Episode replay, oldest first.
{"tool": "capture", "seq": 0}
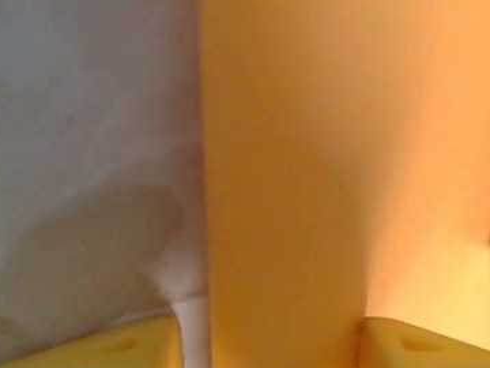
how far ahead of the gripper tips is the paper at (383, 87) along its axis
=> Approx. 2.0 cm
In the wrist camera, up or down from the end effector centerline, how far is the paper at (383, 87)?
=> 4.0 cm up
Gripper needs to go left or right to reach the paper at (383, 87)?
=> Right
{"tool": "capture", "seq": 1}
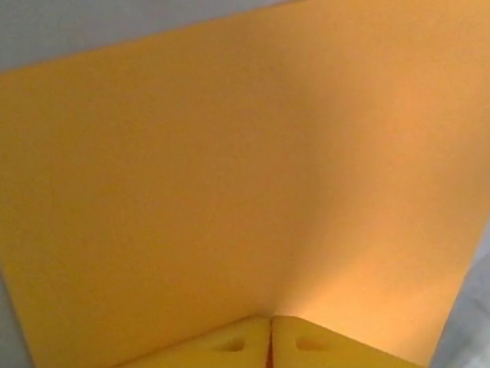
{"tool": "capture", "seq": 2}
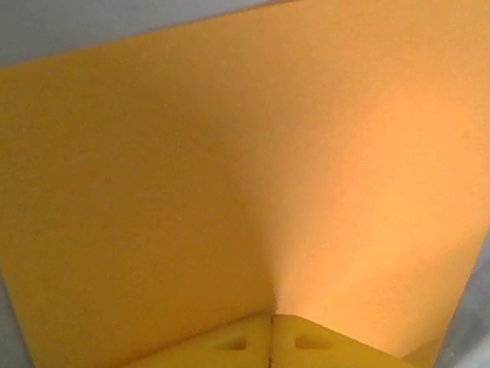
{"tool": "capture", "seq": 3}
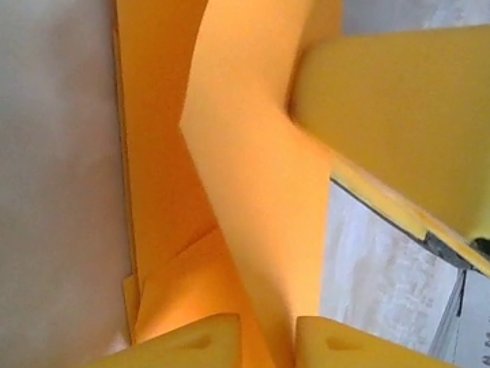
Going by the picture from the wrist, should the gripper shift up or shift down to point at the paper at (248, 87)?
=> Up
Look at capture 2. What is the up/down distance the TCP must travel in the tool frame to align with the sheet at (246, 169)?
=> 3.9 cm up
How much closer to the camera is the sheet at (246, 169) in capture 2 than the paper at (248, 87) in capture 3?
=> 2.3 cm
